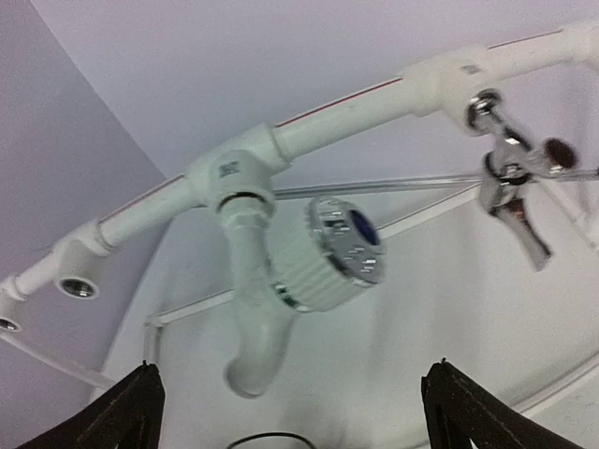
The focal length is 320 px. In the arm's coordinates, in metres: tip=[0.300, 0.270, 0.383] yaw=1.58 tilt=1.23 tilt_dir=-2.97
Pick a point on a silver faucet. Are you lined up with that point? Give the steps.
Silver faucet: pixel (510, 183)
Spot straight below the gripper: (413, 436)
Gap right in the image ≈ 0.113 m
Gap up in the image ≈ 0.094 m
Image right, in the arm's axes = (cos(yaw), sin(yaw)) = (cos(1.58), sin(1.58)) = (-0.009, 1.000)
Image up, in the arm's axes = (-sin(yaw), cos(yaw)) = (-1.000, -0.009)
Move = gap right × image right + gap up × image up = 0.113 × (-0.009, 1.000) + 0.094 × (-1.000, -0.009) = (-0.095, 0.112) m
Goal = tip + move = (0.300, 0.270) + (-0.095, 0.112) = (0.205, 0.382) m
Length of the move = √((-0.095)² + 0.112²) = 0.147 m
Lined up (within 0.02 m)? 0.147 ≥ 0.02, so no
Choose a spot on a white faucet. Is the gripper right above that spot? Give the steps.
White faucet: pixel (281, 281)
Spot straight below the gripper: (413, 436)
Gap right in the image ≈ -0.011 m
Gap up in the image ≈ 0.047 m
Image right, in the arm's axes = (cos(yaw), sin(yaw)) = (cos(1.58), sin(1.58)) = (-0.009, 1.000)
Image up, in the arm's axes = (-sin(yaw), cos(yaw)) = (-1.000, -0.009)
Move = gap right × image right + gap up × image up = -0.011 × (-0.009, 1.000) + 0.047 × (-1.000, -0.009) = (-0.047, -0.011) m
Goal = tip + move = (0.300, 0.270) + (-0.047, -0.011) = (0.253, 0.259) m
Length of the move = √((-0.047)² + (-0.011)²) = 0.048 m
Lined up (within 0.02 m)? 0.048 ≥ 0.02, so no
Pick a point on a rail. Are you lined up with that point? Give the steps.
Rail: pixel (348, 110)
Spot straight below the gripper: (413, 436)
Gap right in the image ≈ 0.035 m (measured parallel to the ground, though from here the point appears left of the landing spot)
Gap up in the image ≈ 0.146 m
Image right, in the arm's axes = (cos(yaw), sin(yaw)) = (cos(1.58), sin(1.58)) = (-0.009, 1.000)
Image up, in the arm's axes = (-sin(yaw), cos(yaw)) = (-1.000, -0.009)
Move = gap right × image right + gap up × image up = 0.035 × (-0.009, 1.000) + 0.146 × (-1.000, -0.009) = (-0.146, 0.034) m
Goal = tip + move = (0.300, 0.270) + (-0.146, 0.034) = (0.154, 0.304) m
Length of the move = √((-0.146)² + 0.034²) = 0.150 m
Lined up (within 0.02 m)? 0.150 ≥ 0.02, so no
